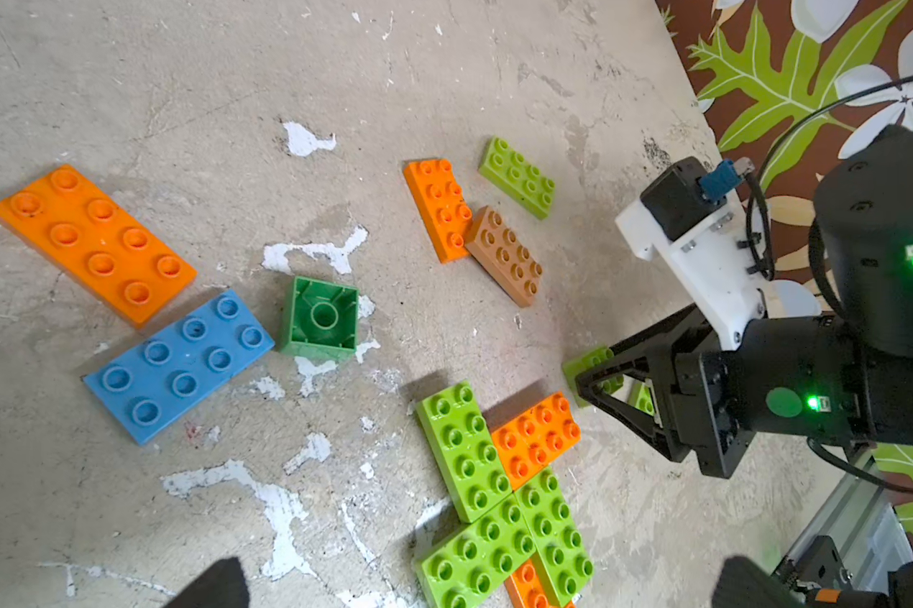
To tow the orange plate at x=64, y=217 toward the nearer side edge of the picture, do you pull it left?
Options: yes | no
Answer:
yes
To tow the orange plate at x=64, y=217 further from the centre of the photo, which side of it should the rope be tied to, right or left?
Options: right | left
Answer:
left
